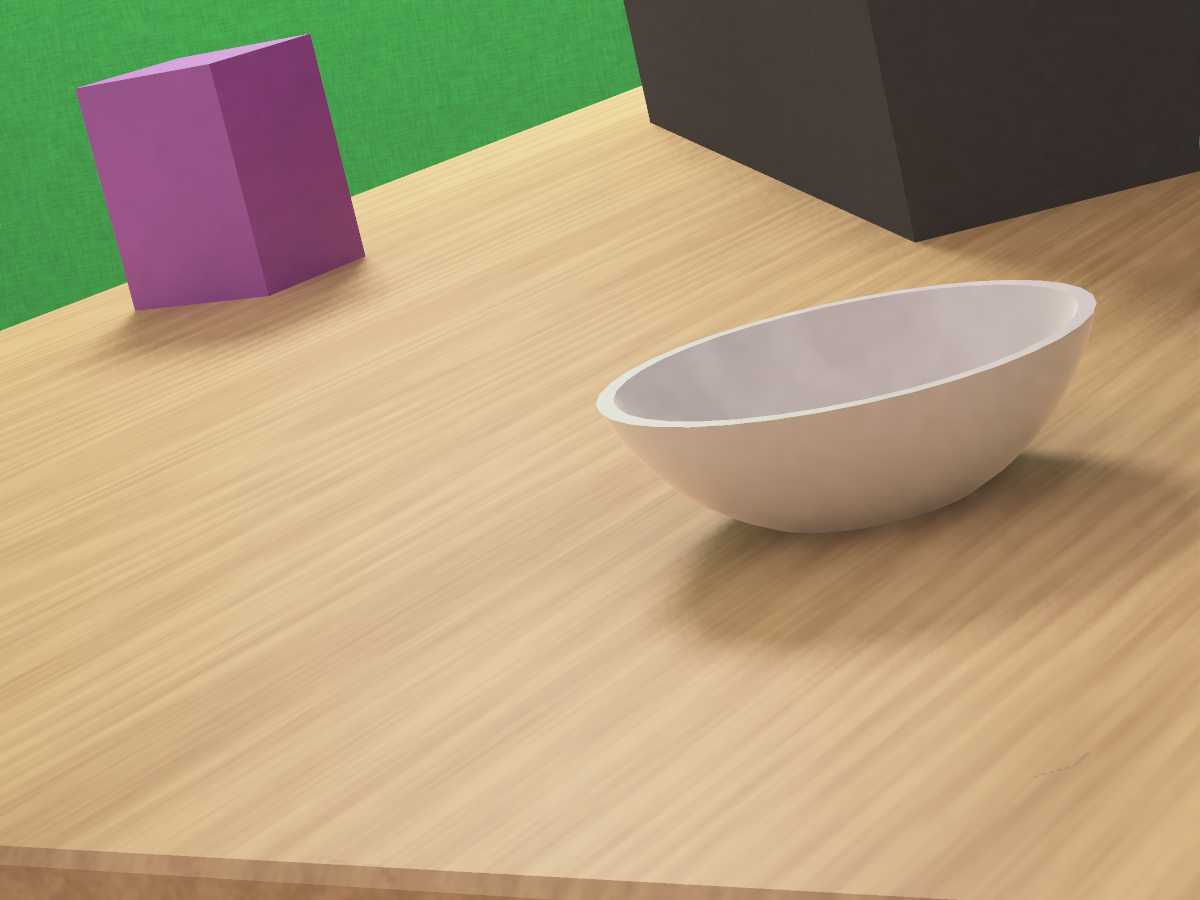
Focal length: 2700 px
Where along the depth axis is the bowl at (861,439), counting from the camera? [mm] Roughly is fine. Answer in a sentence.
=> Along the camera's viewing axis, the bowl at (861,439) is 417 mm out.
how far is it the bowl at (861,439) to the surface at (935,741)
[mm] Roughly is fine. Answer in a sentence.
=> A straight line from the bowl at (861,439) to the surface at (935,741) would be 85 mm long.
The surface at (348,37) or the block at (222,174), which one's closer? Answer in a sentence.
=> Between the surface at (348,37) and the block at (222,174), the nearer to the camera turns out to be the block at (222,174).
